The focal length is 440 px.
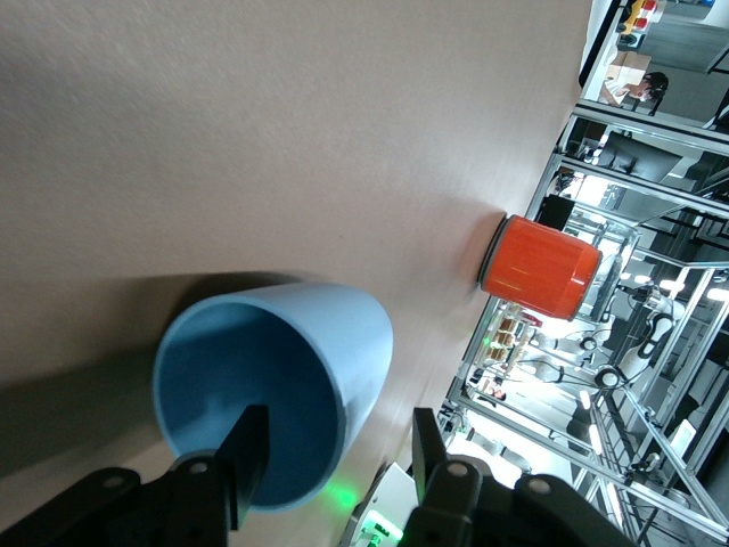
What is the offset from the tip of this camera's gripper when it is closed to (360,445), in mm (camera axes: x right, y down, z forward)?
(0, 156, 412)

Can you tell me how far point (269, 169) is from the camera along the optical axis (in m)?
0.18

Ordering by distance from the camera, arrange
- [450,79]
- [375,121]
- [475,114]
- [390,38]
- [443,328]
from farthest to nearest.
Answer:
1. [443,328]
2. [475,114]
3. [450,79]
4. [375,121]
5. [390,38]

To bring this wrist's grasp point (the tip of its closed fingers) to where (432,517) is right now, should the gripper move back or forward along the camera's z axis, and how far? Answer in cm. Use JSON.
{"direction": "back", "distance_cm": 7.5}

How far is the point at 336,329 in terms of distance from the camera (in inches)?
6.52

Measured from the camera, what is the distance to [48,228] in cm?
11.0

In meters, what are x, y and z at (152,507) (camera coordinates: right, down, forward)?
(-0.052, 0.055, 0.105)

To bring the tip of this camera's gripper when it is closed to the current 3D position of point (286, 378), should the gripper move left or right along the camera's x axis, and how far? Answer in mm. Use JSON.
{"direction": "left", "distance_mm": 29}

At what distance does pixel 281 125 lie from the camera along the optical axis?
0.18 m

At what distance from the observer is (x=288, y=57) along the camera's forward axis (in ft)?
0.54

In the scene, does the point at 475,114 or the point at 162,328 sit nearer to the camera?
the point at 162,328

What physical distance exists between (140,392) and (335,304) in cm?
8.1

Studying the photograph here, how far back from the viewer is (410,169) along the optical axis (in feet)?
1.09

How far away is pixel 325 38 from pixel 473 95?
0.847 feet

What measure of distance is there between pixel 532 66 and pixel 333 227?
49.8cm

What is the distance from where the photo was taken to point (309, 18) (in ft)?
0.54

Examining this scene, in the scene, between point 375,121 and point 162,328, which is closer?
point 162,328

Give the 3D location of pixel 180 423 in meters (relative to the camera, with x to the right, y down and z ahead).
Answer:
(-0.071, 0.055, 0.167)

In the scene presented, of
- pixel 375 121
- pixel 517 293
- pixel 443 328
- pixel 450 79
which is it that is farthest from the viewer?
pixel 517 293

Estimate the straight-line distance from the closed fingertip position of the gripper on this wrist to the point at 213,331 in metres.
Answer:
0.07

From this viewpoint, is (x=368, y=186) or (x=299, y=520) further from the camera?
(x=299, y=520)

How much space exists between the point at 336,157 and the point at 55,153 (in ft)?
0.45

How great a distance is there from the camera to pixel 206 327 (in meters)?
0.17

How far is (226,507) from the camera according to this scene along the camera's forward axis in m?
0.10

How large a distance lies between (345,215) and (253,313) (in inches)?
3.65

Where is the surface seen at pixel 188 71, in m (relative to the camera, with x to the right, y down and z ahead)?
(-0.052, -0.061, 0.128)

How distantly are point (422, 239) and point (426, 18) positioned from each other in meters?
0.22
